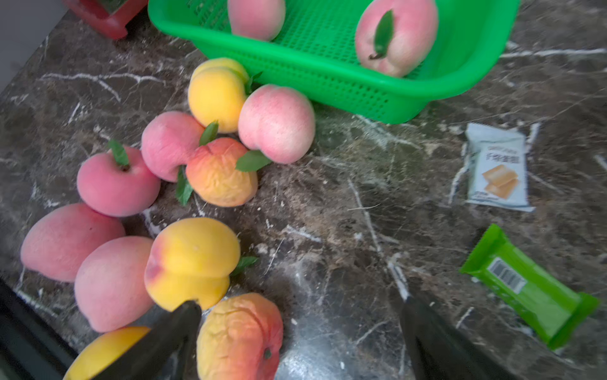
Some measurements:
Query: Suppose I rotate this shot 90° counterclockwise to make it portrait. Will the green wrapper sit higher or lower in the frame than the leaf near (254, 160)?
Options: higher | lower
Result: higher
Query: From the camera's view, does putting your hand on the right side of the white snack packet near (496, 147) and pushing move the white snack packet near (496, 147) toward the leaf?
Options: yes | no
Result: yes
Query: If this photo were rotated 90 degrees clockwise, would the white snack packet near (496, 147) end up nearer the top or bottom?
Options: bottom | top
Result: bottom
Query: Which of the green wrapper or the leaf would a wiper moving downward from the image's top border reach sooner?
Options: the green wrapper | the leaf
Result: the leaf
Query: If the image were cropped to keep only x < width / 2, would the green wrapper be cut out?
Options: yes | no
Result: yes
